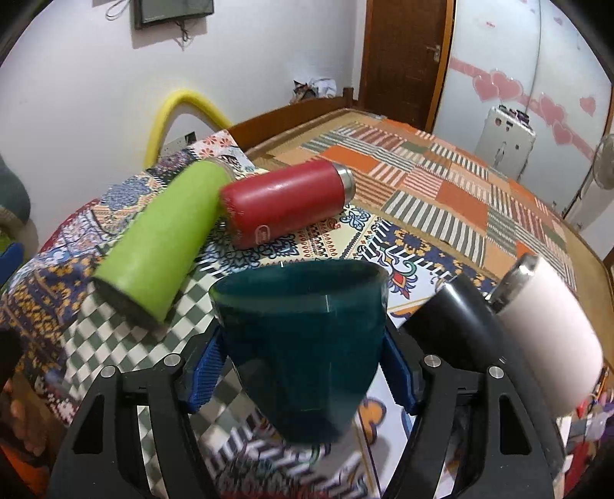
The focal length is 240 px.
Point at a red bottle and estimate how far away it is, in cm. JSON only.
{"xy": [267, 207], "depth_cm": 18.8}
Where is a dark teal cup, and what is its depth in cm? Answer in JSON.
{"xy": [303, 328], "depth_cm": 7.0}
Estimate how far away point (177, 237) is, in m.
0.163
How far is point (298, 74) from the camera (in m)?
1.482
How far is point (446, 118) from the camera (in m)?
1.405
